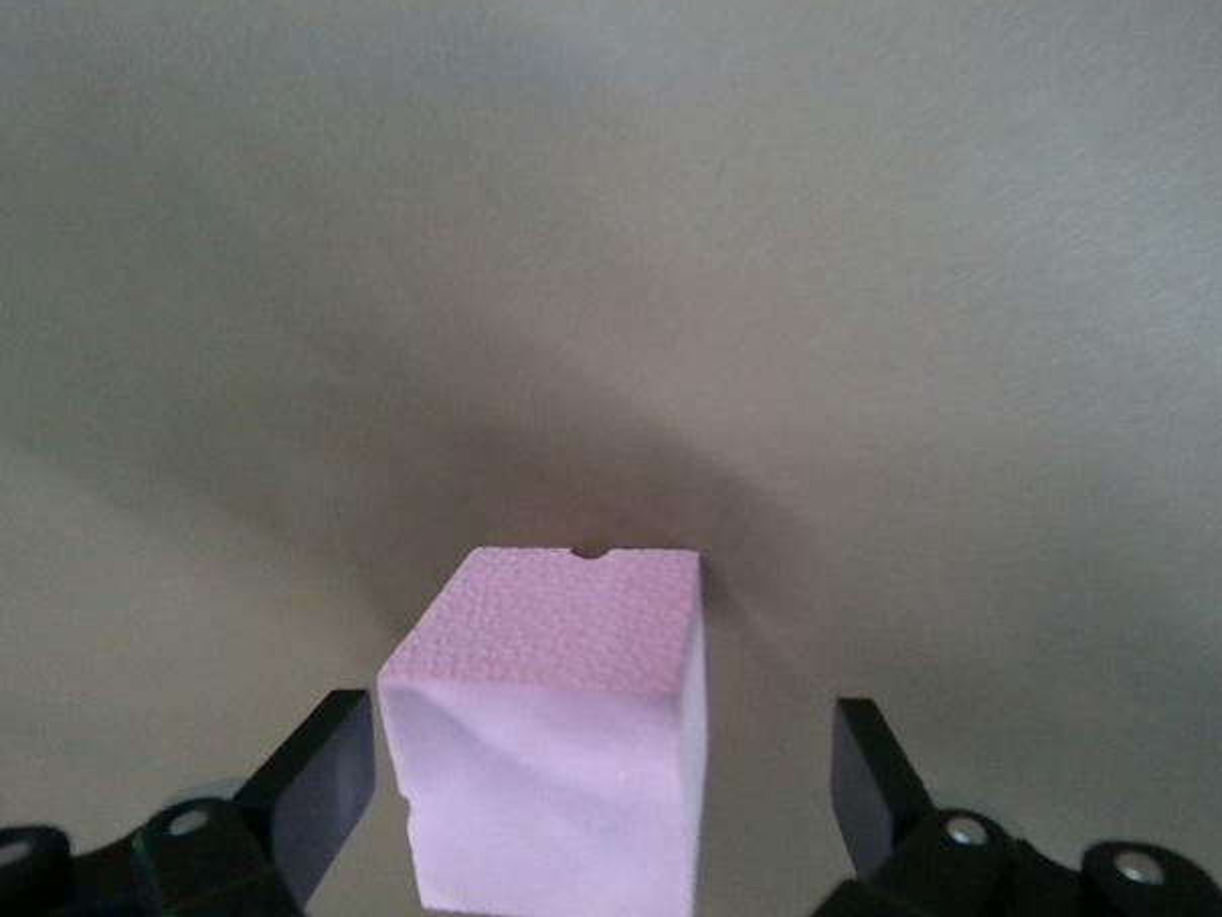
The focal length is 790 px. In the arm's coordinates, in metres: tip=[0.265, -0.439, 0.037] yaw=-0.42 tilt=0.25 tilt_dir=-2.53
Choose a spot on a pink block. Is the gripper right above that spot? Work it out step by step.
Pink block: pixel (541, 699)
Where the gripper would land: (604, 736)
Error right in the picture ≈ -0.007 m
Error up in the picture ≈ 0.021 m
Picture right, in the arm's axes = (cos(yaw), sin(yaw)) = (cos(-0.42), sin(-0.42)) = (0.913, -0.408)
Picture up, in the arm's axes = (-sin(yaw), cos(yaw)) = (0.408, 0.913)
Move = error right × picture right + error up × picture up = -0.007 × (0.913, -0.408) + 0.021 × (0.408, 0.913) = (0.002, 0.022) m
New position = tip + move = (0.265, -0.439) + (0.002, 0.022) = (0.267, -0.417) m
Distance to move = √(0.002² + 0.022²) = 0.022 m
Lined up (within 0.02 m)? 0.022 ≥ 0.02, so no
